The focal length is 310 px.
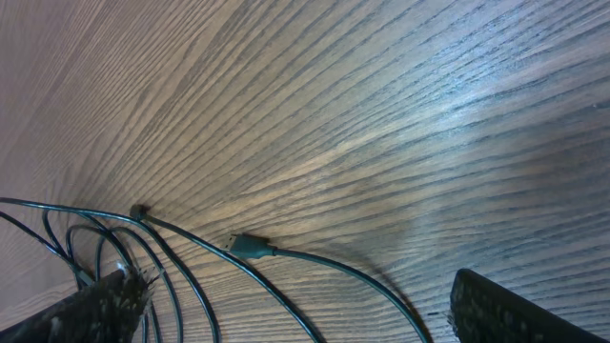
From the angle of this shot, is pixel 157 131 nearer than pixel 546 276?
No

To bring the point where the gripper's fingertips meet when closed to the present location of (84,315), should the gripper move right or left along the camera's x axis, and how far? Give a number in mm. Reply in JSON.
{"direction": "left", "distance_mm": 48}

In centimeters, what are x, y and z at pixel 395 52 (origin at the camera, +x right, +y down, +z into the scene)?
(4.7, -6.0, 15.7)

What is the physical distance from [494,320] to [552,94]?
102 millimetres

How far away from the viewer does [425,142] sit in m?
0.155

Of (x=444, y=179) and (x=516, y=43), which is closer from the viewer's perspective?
(x=516, y=43)

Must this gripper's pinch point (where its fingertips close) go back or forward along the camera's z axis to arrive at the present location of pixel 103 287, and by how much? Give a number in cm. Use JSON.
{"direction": "back", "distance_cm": 2.0}

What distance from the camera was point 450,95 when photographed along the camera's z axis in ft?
0.481

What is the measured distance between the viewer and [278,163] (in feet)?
0.670

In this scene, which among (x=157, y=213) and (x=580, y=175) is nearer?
(x=580, y=175)

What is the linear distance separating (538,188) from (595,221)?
0.075 feet

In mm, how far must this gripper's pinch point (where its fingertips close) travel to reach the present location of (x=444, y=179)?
97

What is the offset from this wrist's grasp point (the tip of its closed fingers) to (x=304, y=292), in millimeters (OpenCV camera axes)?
(2, 48, 114)

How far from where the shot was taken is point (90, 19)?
0.968 feet

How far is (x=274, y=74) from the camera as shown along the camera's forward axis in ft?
0.643

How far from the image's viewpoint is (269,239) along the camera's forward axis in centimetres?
21.7

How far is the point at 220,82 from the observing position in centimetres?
22.0

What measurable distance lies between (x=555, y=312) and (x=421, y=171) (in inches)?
3.31

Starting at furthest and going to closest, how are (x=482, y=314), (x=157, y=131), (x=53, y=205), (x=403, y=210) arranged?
1. (x=53, y=205)
2. (x=157, y=131)
3. (x=403, y=210)
4. (x=482, y=314)

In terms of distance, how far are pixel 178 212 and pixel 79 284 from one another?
0.241m

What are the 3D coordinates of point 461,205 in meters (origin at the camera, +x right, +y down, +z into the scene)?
(0.078, 0.017, 0.151)

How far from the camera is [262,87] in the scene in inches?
7.95

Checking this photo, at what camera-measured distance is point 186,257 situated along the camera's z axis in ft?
0.885

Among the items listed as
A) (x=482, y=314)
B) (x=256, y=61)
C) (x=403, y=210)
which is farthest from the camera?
(x=256, y=61)

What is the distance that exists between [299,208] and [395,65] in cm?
10.2

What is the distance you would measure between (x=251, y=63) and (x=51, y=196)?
14.45 inches

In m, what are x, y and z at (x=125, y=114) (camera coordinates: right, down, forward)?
(-0.166, -0.052, 0.287)
